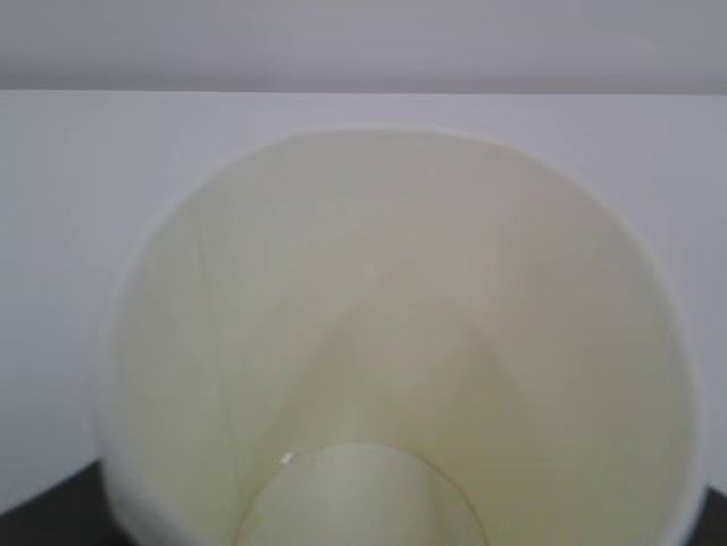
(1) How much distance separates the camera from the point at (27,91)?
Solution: Around 28.4 cm.
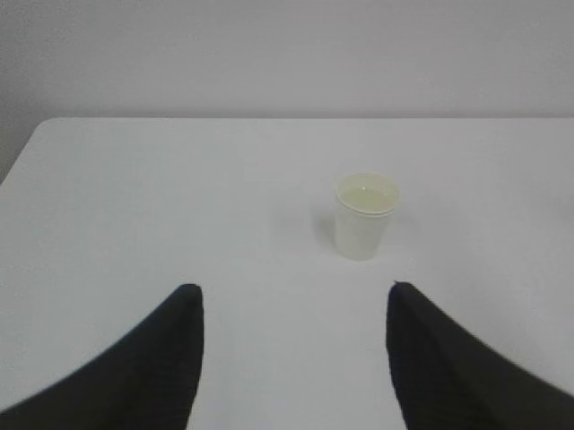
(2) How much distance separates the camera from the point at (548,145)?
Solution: Around 71.9 cm.
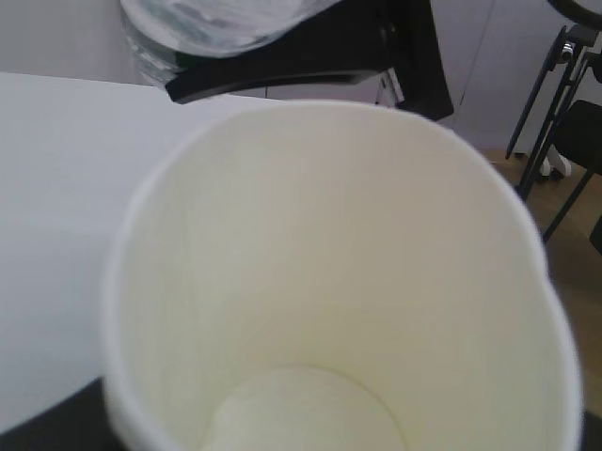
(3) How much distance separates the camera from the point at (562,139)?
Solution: Around 133.0 cm.
